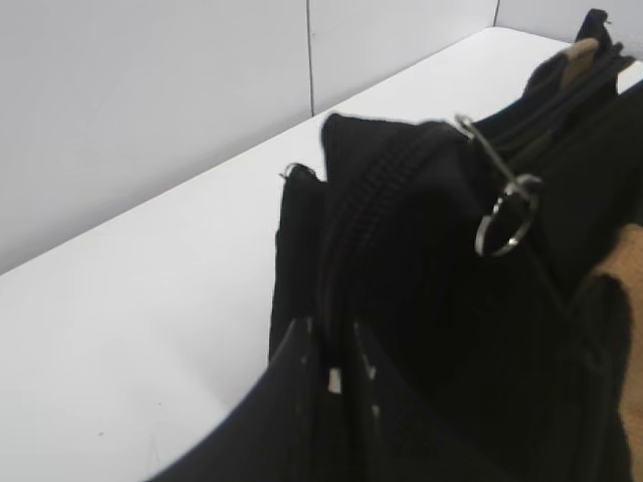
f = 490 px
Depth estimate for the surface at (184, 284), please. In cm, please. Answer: 37.8
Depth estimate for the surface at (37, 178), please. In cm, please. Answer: 40.1
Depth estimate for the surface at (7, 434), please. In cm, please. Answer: 29.0
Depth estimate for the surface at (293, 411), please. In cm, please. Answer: 7.8
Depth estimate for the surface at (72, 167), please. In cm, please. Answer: 41.7
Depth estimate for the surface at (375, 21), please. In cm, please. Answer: 59.9
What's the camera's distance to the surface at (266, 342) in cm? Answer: 33.7
